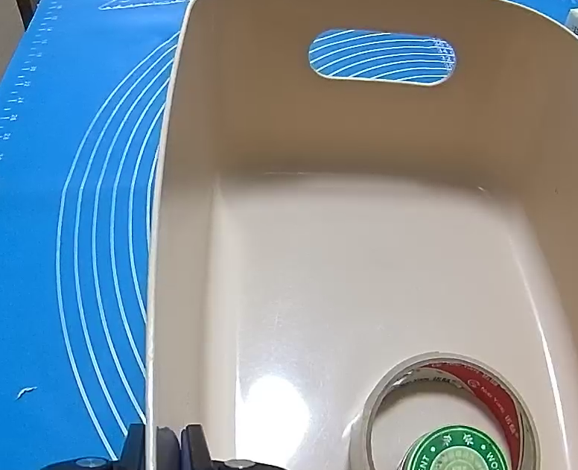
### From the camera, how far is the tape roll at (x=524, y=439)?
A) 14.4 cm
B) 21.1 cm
B

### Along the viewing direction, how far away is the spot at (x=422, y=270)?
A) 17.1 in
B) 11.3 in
B

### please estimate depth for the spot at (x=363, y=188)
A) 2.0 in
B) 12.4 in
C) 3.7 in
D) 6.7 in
B

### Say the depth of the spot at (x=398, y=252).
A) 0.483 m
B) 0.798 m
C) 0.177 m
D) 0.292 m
D

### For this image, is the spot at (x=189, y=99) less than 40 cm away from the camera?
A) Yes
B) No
A

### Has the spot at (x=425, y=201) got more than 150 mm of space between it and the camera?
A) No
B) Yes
B

